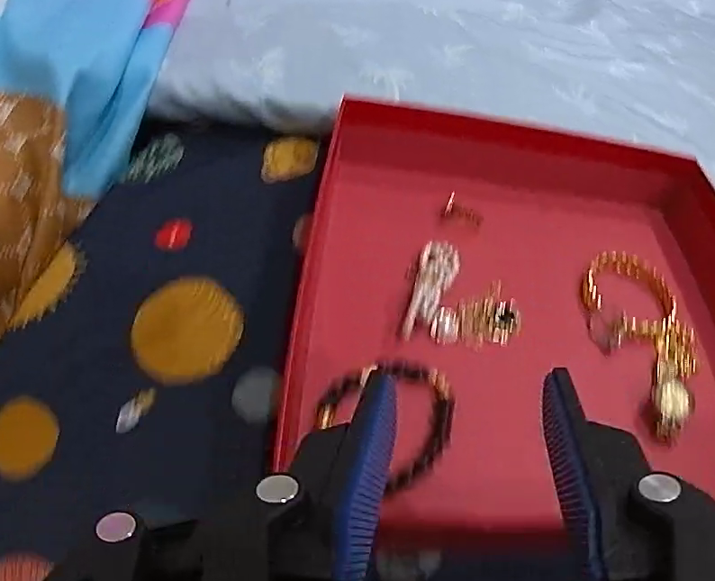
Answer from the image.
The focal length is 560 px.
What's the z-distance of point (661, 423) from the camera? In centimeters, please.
22.4 cm, roughly.

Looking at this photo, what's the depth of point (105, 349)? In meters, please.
The depth is 0.241 m.

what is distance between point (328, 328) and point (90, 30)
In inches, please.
Estimated: 9.7 in.

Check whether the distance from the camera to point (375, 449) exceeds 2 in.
Yes

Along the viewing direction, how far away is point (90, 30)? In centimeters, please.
I'd estimate 30.0 cm.

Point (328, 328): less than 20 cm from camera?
No

